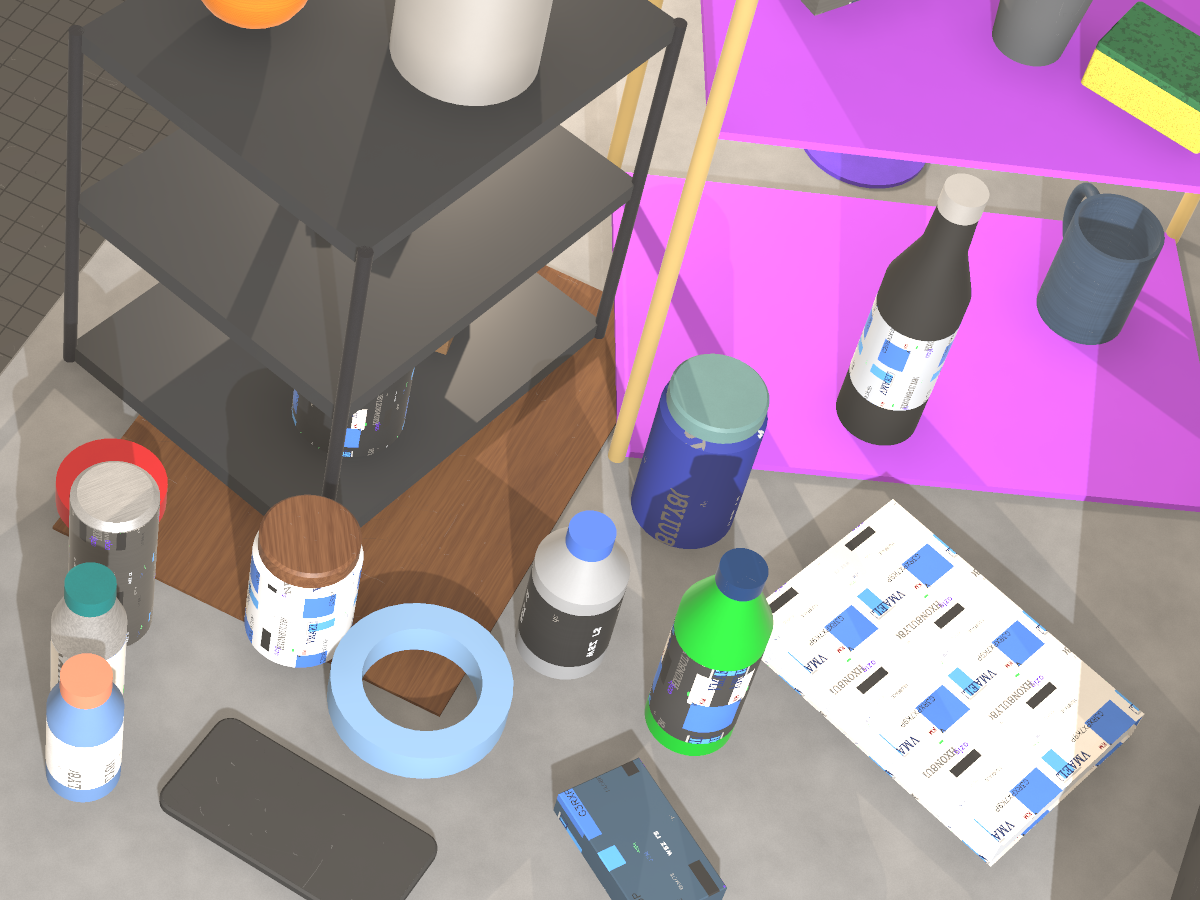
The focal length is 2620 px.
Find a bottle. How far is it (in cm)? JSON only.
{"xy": [711, 656], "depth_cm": 158.3}
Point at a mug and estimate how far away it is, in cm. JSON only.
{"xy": [1099, 265], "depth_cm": 188.0}
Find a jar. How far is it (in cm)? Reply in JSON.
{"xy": [700, 451], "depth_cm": 168.1}
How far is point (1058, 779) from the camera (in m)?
1.673
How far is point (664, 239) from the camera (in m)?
1.935
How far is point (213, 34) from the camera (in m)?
1.560
